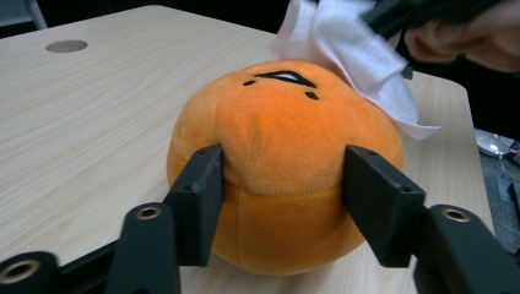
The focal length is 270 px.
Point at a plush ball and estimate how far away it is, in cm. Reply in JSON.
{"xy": [282, 134], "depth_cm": 9.0}
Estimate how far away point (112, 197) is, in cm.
18.6
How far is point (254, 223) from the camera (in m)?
0.087
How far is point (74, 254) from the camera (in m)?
0.154
